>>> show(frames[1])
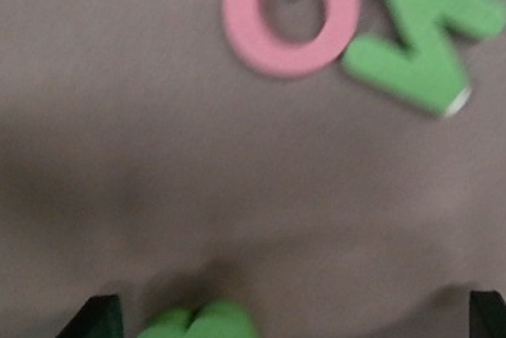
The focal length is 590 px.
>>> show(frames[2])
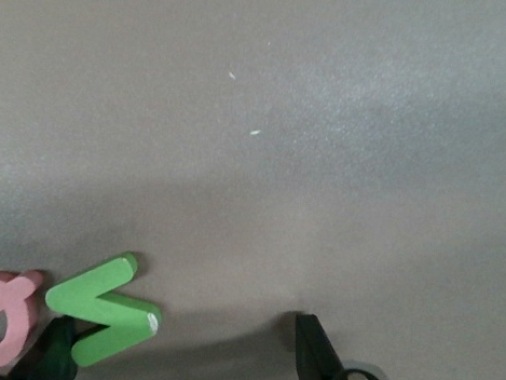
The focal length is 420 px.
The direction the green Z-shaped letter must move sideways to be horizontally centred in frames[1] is left.
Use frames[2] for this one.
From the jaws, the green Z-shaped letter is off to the left as seen in the photo.
